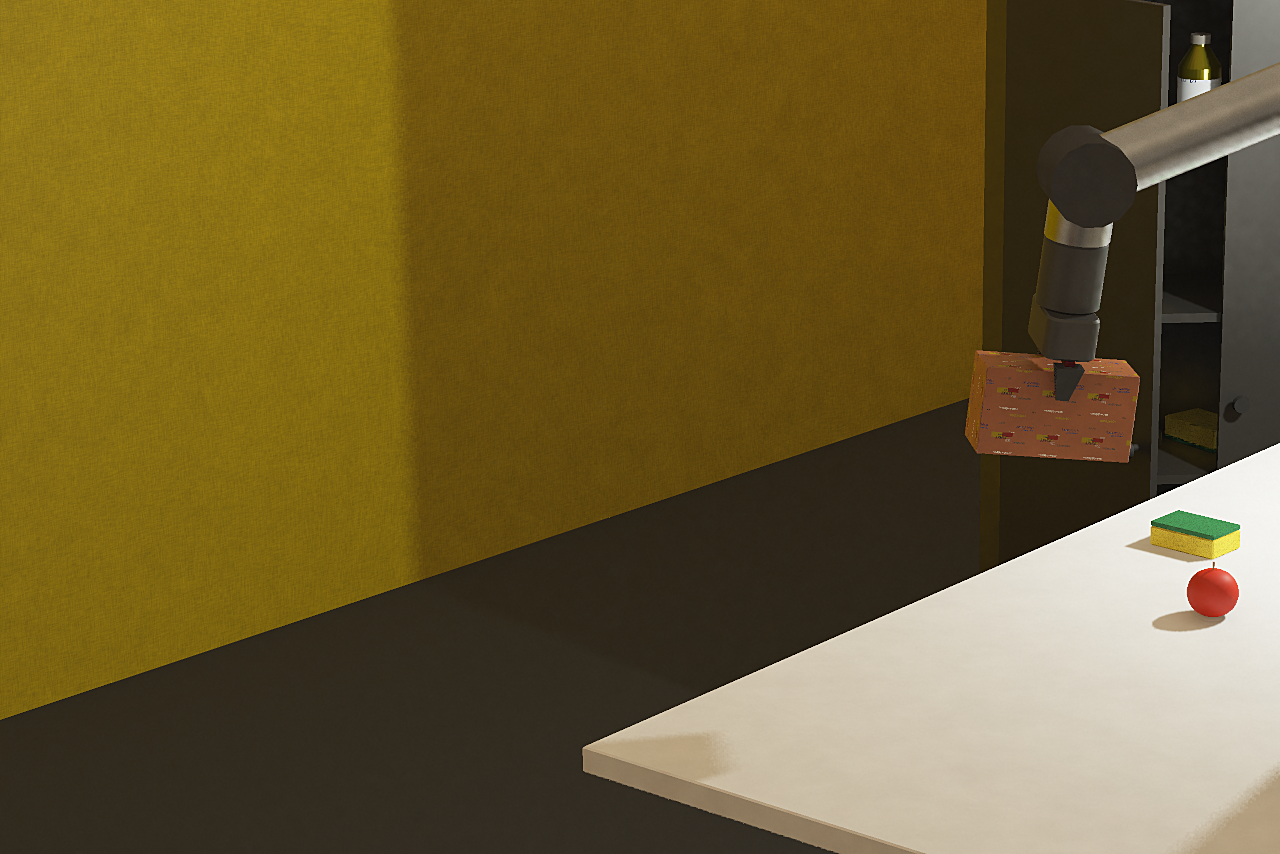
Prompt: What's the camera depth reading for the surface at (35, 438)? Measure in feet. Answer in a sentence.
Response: Its depth is about 18.0 feet.

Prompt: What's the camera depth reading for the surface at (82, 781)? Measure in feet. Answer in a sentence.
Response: Its depth is about 17.3 feet.

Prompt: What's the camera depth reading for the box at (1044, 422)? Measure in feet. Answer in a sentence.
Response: Its depth is about 11.7 feet.

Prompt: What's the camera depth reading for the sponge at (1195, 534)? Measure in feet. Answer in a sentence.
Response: Its depth is about 13.1 feet.

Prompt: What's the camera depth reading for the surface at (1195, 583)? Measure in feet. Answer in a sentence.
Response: Its depth is about 12.4 feet.

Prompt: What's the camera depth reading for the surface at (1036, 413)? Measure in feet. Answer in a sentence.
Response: Its depth is about 11.7 feet.

